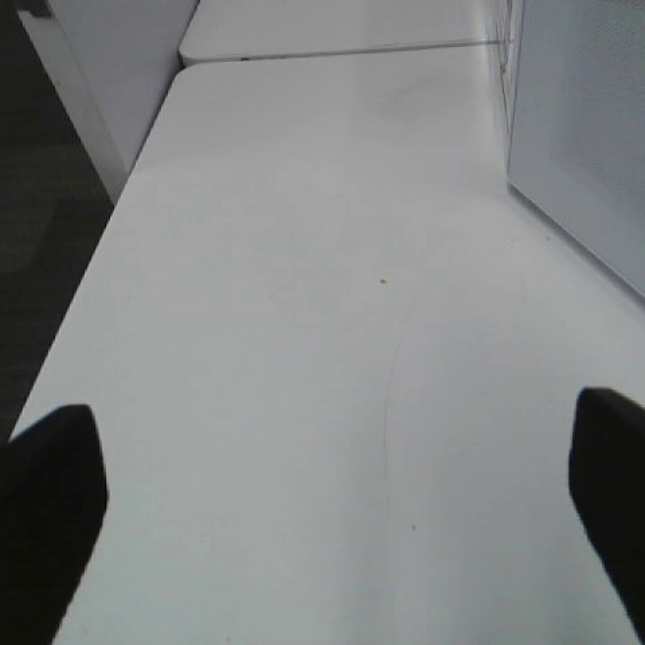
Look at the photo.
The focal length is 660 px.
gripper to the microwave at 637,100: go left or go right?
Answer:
right
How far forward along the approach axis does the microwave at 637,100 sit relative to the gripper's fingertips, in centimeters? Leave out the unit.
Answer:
28.2
